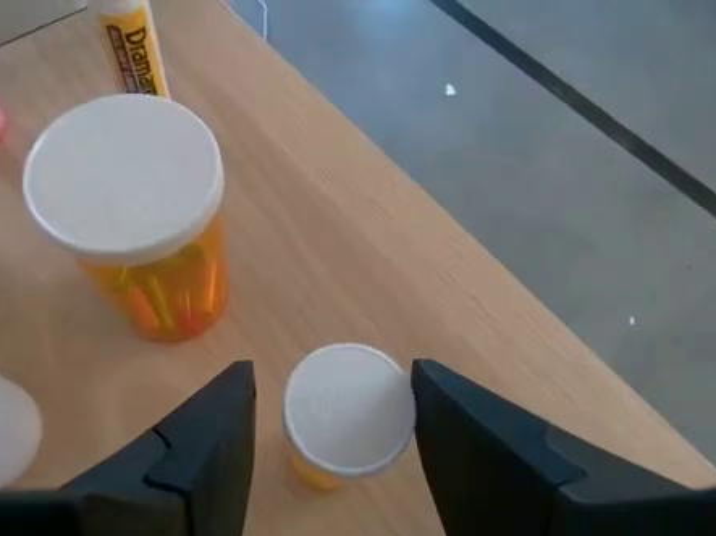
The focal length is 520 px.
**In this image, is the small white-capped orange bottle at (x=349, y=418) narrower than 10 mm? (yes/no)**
No.

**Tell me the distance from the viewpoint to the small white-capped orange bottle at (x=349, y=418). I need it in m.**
Around 0.100 m.

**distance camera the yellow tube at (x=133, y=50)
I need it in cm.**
Around 16.8 cm.

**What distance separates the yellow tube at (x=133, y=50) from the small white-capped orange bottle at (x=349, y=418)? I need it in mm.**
Around 137 mm.

